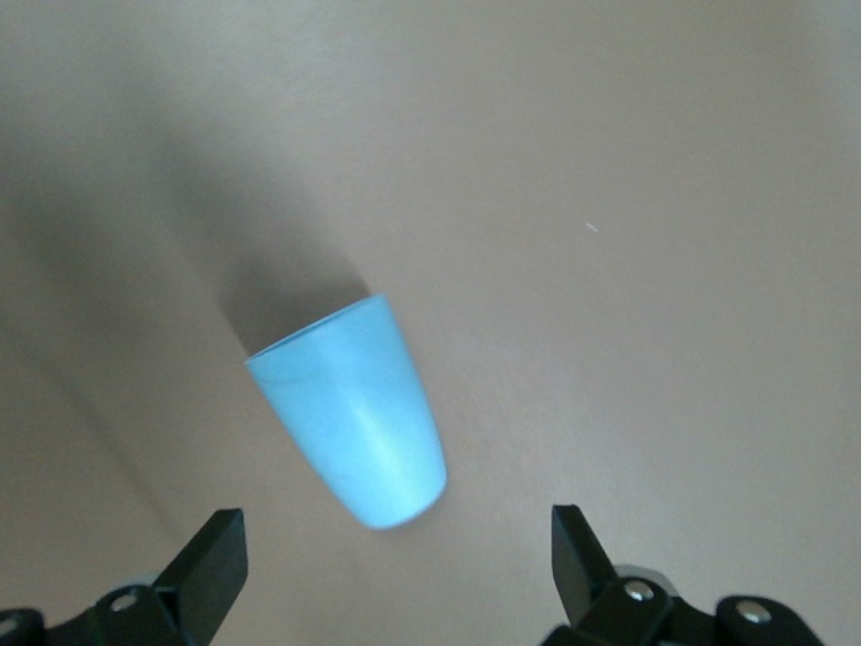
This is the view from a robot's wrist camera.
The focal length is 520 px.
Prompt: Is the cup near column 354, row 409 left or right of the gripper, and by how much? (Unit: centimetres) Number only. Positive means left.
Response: 2.6

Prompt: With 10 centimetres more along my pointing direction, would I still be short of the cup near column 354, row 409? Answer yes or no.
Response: No

